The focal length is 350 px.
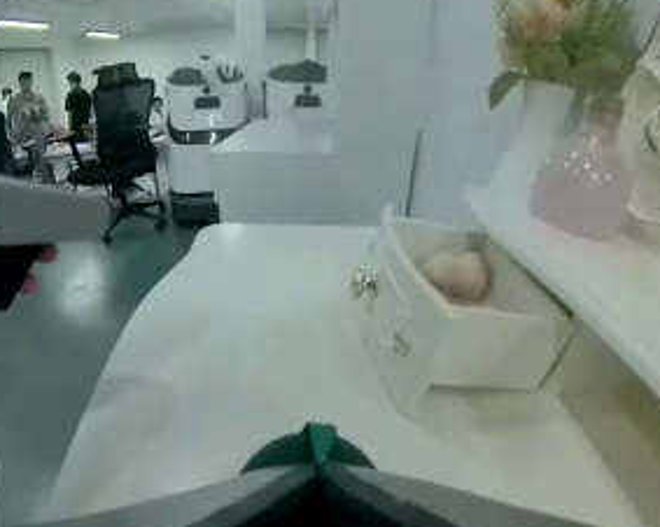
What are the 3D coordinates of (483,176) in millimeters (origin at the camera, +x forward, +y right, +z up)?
(605, 277, 161)

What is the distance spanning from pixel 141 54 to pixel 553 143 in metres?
4.842

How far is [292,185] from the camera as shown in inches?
40.13

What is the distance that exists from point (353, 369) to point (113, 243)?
8.071 feet

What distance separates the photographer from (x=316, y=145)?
42.32 inches

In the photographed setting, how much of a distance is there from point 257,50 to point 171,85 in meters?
0.923

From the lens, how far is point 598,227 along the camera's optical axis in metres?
0.225

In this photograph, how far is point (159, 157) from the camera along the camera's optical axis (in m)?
2.460

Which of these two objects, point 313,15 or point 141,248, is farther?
point 313,15

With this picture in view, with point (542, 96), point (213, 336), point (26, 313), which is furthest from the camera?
point (26, 313)

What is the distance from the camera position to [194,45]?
3.675 meters

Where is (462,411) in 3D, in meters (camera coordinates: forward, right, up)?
(0.201, 0.084, -0.092)

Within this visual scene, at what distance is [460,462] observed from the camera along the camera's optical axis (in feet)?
0.553

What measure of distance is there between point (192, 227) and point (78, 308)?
1028 millimetres

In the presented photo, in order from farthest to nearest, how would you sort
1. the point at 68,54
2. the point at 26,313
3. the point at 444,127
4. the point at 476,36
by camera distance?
the point at 68,54
the point at 26,313
the point at 444,127
the point at 476,36

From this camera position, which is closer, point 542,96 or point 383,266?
point 383,266

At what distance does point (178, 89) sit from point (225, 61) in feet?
1.132

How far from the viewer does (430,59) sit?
2.826 ft

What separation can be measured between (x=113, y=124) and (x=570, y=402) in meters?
2.763

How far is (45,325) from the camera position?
1397 mm

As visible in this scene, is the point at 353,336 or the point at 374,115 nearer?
the point at 353,336

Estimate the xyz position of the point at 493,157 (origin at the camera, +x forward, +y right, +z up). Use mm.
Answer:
(570, 280, 186)

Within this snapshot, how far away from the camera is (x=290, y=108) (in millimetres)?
2127
